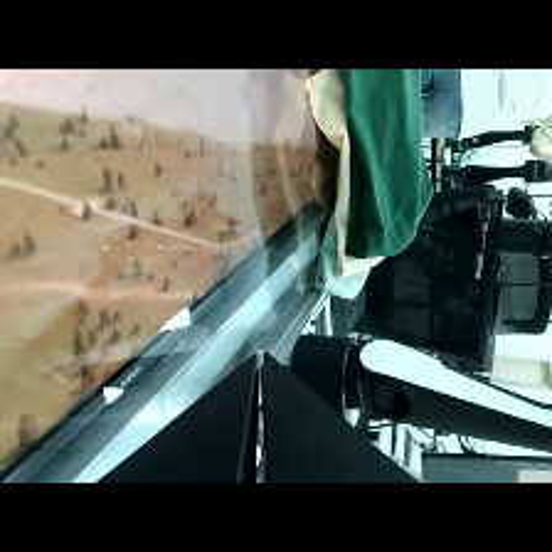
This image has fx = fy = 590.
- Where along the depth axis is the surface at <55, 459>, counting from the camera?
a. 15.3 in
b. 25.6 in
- a
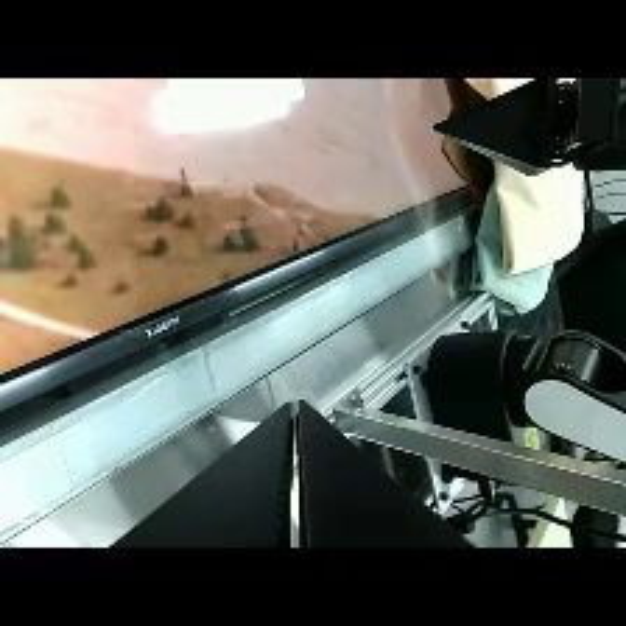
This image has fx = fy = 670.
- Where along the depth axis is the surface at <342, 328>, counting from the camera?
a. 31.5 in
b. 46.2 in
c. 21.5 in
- c
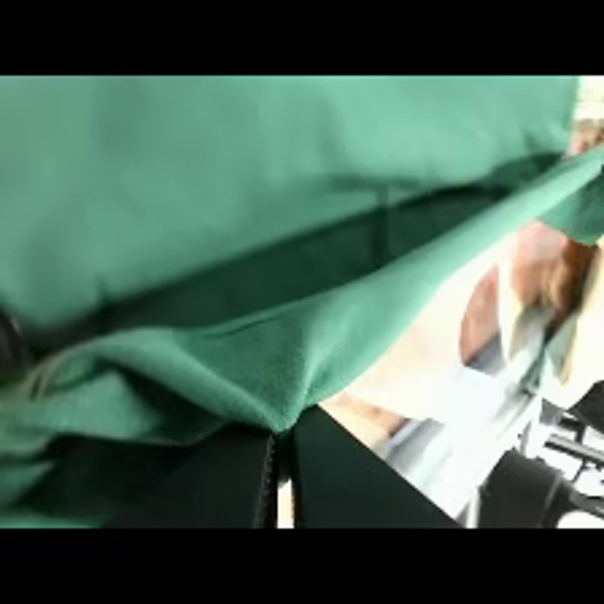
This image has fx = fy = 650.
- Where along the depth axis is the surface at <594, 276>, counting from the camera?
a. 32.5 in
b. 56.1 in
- a
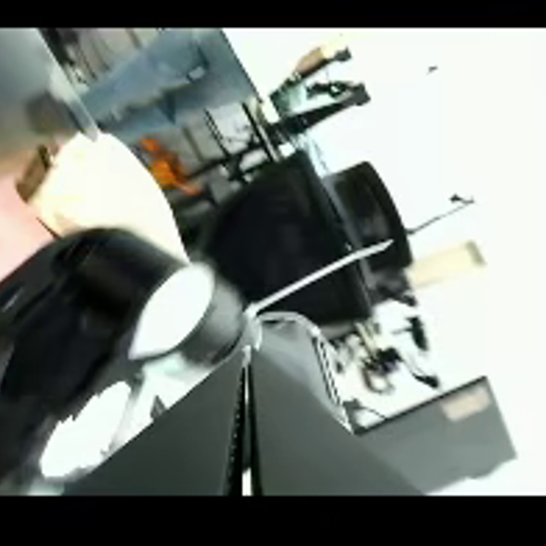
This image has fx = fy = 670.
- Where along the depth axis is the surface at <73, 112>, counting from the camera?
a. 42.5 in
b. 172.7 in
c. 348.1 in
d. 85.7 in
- a
